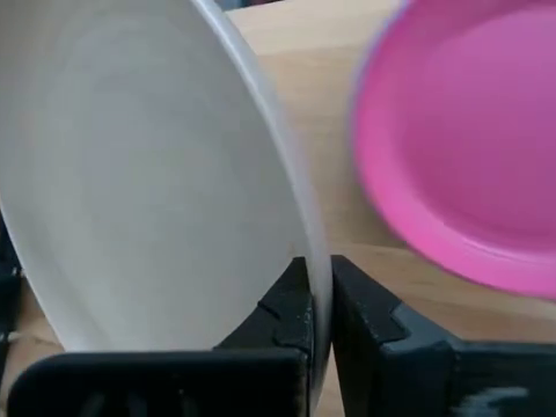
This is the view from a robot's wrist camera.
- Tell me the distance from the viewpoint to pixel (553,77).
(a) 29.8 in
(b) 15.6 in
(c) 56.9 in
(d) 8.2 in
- (d)
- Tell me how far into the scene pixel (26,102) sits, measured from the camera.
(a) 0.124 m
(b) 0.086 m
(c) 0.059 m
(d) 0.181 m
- (d)
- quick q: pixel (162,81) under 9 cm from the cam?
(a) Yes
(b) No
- (b)
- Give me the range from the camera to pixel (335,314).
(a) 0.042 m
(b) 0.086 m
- (b)
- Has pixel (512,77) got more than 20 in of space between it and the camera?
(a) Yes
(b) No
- (b)
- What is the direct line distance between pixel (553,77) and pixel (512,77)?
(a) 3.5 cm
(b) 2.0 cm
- (b)
